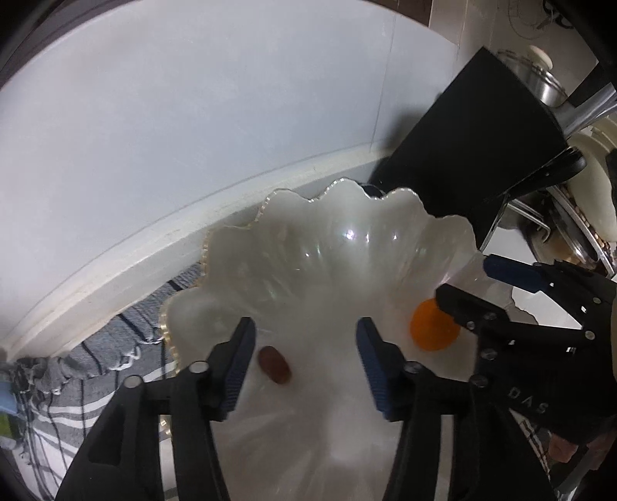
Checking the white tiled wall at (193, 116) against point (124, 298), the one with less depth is the white tiled wall at (193, 116).
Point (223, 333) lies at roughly 15.6 cm from the camera.
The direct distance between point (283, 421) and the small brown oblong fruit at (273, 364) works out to 4.4 cm.
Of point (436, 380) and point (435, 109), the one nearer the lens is point (436, 380).
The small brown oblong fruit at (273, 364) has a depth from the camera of 15.9 cm.
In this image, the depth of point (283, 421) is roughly 14.2 cm.
